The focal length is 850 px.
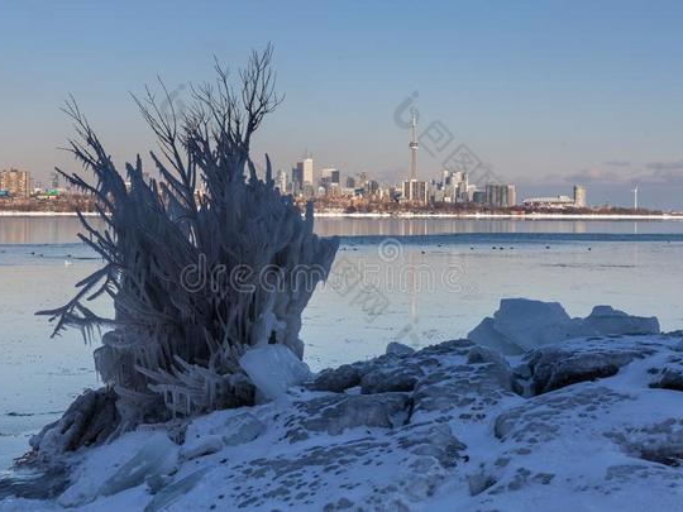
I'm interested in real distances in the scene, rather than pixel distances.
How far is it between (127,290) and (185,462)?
6.98 feet

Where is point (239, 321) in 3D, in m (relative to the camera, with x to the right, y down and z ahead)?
(-0.85, 0.55, 7.05)

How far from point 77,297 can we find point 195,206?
4.17 feet

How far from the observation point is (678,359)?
17.2 feet

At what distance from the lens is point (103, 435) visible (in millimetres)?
7131

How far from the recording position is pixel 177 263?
710 centimetres

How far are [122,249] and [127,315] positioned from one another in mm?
563

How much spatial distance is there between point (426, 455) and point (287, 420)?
1.36 metres

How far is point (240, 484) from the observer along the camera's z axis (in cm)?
485

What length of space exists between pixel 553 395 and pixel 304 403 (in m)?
1.73

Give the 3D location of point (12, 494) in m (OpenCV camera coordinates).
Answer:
(-2.29, 1.66, 5.85)

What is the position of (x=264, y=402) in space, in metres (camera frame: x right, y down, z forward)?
(-0.56, 1.08, 6.24)

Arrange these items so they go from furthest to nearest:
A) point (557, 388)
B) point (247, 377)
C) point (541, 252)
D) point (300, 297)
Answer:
point (541, 252) > point (300, 297) > point (247, 377) > point (557, 388)

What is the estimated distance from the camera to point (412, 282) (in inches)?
895

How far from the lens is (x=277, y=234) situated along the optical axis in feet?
24.0

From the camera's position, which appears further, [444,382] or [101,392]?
[101,392]

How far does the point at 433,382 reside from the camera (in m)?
5.66

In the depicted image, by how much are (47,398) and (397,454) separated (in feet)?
20.0

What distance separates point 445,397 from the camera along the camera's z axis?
536 cm

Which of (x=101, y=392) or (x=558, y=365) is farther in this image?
(x=101, y=392)

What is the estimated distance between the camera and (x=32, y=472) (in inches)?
255

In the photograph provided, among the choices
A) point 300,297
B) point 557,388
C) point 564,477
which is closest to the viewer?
point 564,477

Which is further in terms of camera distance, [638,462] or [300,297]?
[300,297]
